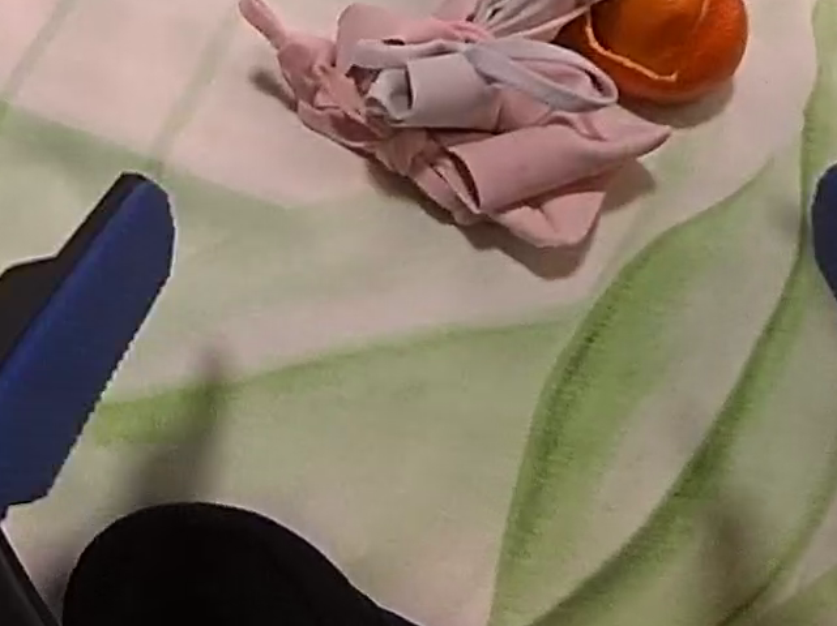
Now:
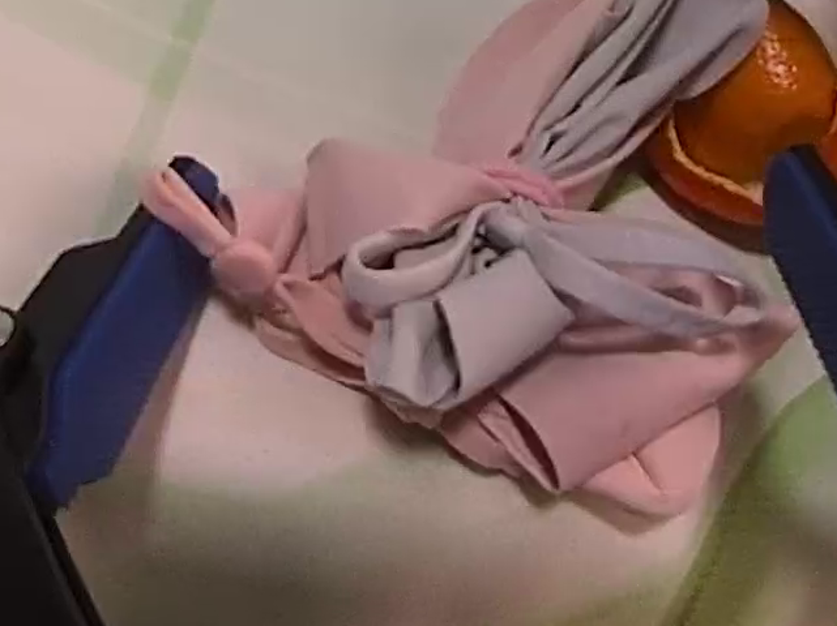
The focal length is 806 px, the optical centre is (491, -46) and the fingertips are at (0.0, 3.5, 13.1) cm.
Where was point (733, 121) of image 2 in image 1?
[634, 19]
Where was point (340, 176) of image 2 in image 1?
[359, 22]
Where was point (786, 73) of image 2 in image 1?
out of view
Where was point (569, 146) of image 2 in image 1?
[506, 15]
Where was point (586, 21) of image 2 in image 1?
out of view
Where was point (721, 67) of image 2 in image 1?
out of view
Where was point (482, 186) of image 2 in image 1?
[446, 31]
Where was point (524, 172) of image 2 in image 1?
[475, 28]
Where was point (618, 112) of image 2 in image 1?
out of view
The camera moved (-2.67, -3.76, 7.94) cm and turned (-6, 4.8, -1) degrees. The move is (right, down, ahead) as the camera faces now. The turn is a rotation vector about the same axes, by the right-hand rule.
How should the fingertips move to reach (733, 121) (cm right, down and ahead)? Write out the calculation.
In image 1: (634, 19)
Lens distortion: small
Without the rotation = (634, 19) rotated by (6, -4.8, 1) degrees = (564, -64)
Shift in y = -64 − 121 = -185 px
Pixels from centre = -64 − (-46) = -18 px
Depth = (focal length × move down − pixels from centre × move ahead) ÷ shift = (806 × (-3.76) − (-18) × 7.94) ÷ (-185) = (-3030.56 − (-142.92)) ÷ (-185) = -2887.64 ÷ (-185) = 15.6 cm
Right of the camera ≈ 4.9 cm
Down from the camera ≈ 3.4 cm
Offset = (right, down, depth) − fingertips = (4.9, 3.4, 15.6) − (0.0, 3.5, 13.1) = (4.9, -0.1, 2.5) cm
Is that point where the fingertips would close? no
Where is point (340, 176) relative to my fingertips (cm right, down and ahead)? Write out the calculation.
In image 1: (359, 22)
Lens distortion: small
Without the rotation = (359, 22) rotated by (6, -4.8, 1) degrees = (289, -65)
Shift in y = -65 − 176 = -241 px
Pixels from centre = -65 − (-46) = -19 px
Depth = (focal length × move down − pixels from centre × move ahead) ÷ shift = (806 × (-3.76) − (-19) × 7.94) ÷ (-241) = (-3030.56 − (-150.86)) ÷ (-241) = -2879.7 ÷ (-241) = 11.9 cm
Right of the camera ≈ -2.4 cm
Down from the camera ≈ 3.5 cm
Offset = (right, down, depth) − fingertips = (-2.4, 3.5, 11.9) − (0.0, 3.5, 13.1) = (-2.4, 0.0, -1.2) cm
Is that point where the fingertips would close? maybe
